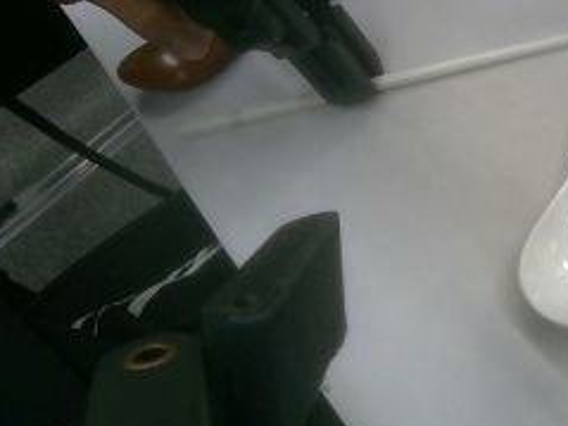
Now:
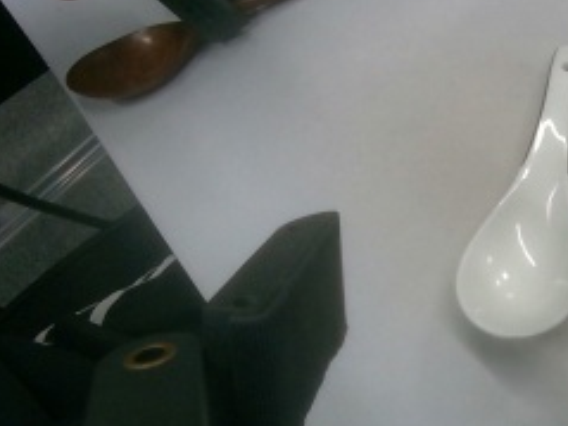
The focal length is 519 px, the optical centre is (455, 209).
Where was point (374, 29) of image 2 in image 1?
[424, 29]
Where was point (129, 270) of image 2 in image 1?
[160, 258]
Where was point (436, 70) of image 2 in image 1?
[487, 72]
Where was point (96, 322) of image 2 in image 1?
[134, 312]
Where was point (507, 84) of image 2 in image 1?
[560, 89]
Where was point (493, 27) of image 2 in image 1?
[545, 31]
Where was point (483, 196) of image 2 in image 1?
[537, 199]
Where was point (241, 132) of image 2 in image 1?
[290, 126]
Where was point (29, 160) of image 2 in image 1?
[43, 144]
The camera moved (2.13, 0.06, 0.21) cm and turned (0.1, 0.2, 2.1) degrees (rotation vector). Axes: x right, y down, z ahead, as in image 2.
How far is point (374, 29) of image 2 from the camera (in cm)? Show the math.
Same point in image 1: (424, 29)
Lens distortion: small
Without the rotation = (424, 29) rotated by (-0.1, -0.2, -2.1) degrees = (416, 31)
Shift in x = 416 - 374 = 42 px
Pixels from centre = 416 - 455 = -39 px
Depth = (focal length · move right - pixels from centre · move ahead) / shift = (519 · 2.13 - (-39) · 0.21) / 42 = (1105.47 - (-8.19)) / 42 = 1113.66 / 42 = 26.5 cm
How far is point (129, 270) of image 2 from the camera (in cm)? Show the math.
Same point in image 1: (160, 258)
Lens distortion: small
Without the rotation = (160, 258) rotated by (-0.1, -0.2, -2.1) degrees = (160, 270)
Shift in x = 160 - 129 = 31 px
Pixels from centre = 160 - 455 = -295 px
Depth = (focal length · move right - pixels from centre · move ahead) / shift = (519 · 2.13 - (-295) · 0.21) / 31 = (1105.47 - (-61.95)) / 31 = 1167.42 / 31 = 37.7 cm
